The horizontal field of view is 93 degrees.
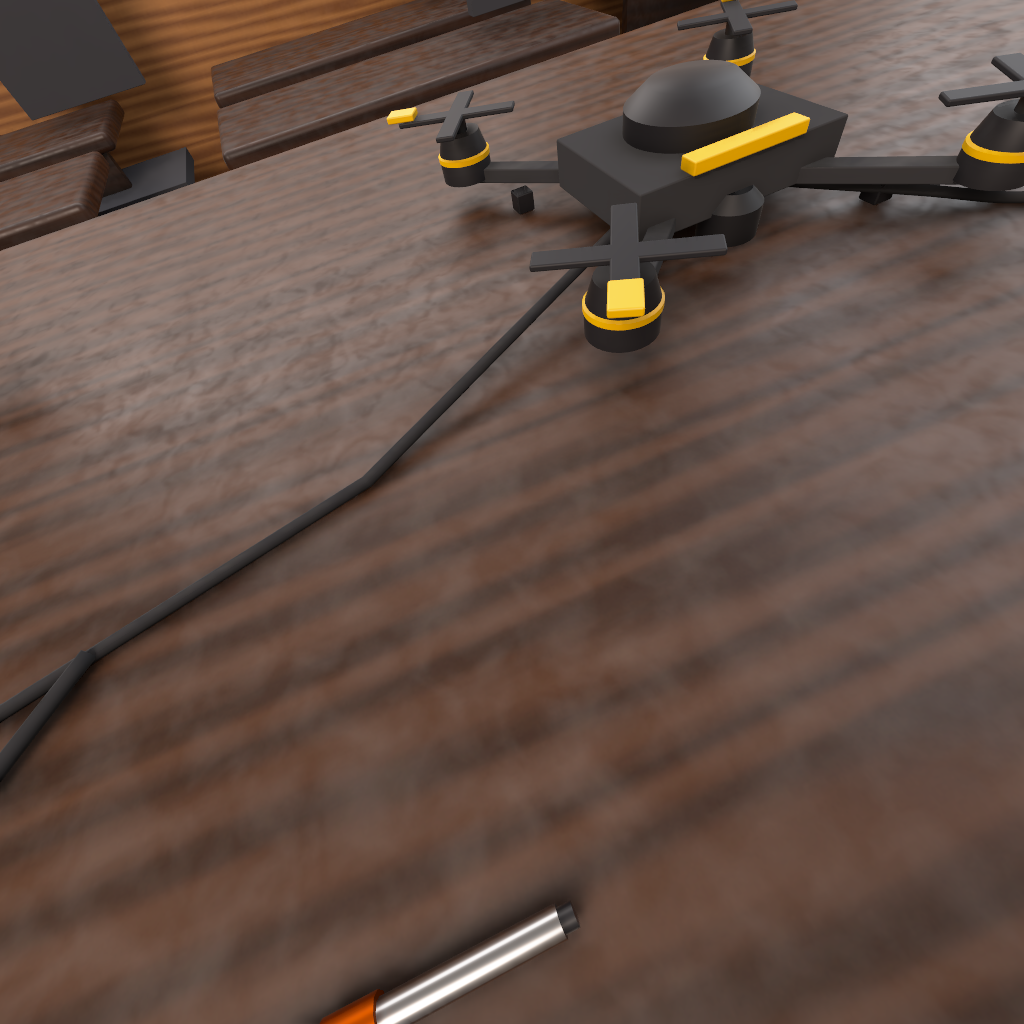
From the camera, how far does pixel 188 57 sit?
6.681 ft

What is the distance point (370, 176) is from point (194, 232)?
0.325 meters

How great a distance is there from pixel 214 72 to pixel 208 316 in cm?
215.6

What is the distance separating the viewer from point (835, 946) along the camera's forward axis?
9.28 inches

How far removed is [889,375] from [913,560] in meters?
0.189

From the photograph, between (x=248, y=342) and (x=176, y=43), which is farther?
(x=176, y=43)

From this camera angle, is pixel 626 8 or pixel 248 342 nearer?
pixel 248 342

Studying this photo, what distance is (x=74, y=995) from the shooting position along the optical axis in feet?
0.896

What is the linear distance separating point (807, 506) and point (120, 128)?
2814mm

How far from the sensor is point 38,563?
0.464 m

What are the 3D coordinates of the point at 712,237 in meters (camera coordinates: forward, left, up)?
(0.392, -0.164, 0.224)

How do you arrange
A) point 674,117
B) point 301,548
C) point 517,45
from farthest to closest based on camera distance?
point 517,45
point 674,117
point 301,548

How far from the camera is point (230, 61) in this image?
2.037m

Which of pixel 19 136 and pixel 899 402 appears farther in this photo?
pixel 19 136

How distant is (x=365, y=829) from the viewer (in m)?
0.296

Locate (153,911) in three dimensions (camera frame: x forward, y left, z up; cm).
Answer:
(28.9, 21.6, -24.1)

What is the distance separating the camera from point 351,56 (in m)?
1.836

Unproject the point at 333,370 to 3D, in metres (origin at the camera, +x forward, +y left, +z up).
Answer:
(0.559, 0.208, 0.165)

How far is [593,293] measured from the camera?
0.423m

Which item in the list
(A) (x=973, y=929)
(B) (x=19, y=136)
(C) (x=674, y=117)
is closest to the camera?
(A) (x=973, y=929)

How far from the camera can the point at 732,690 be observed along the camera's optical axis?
30.6cm

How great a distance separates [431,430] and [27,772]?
0.406 m

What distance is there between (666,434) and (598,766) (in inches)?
10.85
